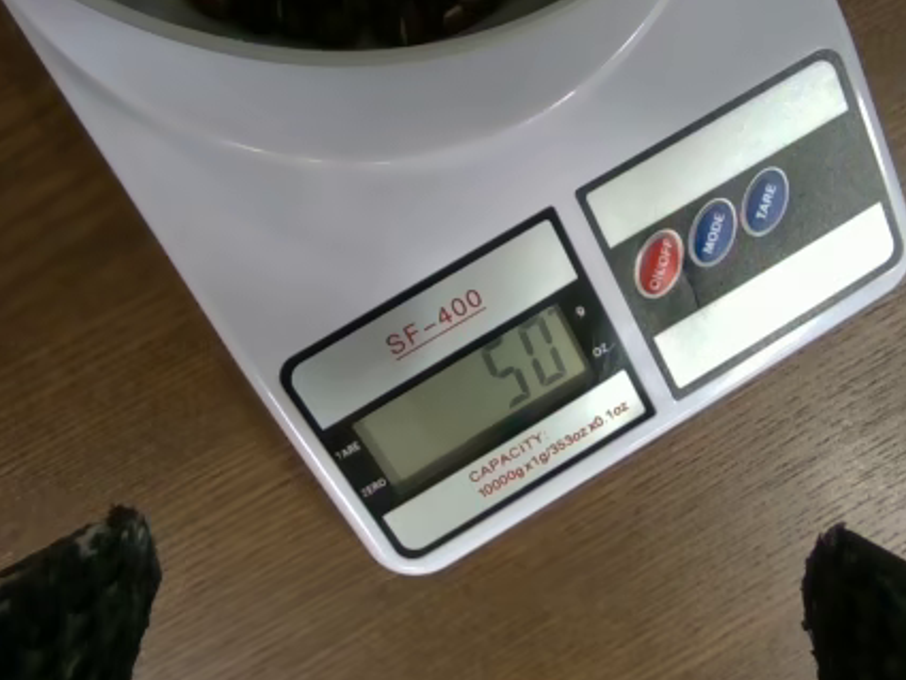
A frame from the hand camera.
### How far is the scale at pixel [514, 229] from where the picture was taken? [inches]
The z-distance from the camera to the scale at pixel [514, 229] is 5.8 in.

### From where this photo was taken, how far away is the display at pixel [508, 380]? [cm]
Seen from the camera, the display at pixel [508, 380] lies at a depth of 15.5 cm.

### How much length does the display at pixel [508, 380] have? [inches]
The physical length of the display at pixel [508, 380] comes to roughly 2.0 in.

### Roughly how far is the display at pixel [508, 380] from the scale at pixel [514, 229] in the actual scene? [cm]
The distance of the display at pixel [508, 380] from the scale at pixel [514, 229] is about 3.4 cm.

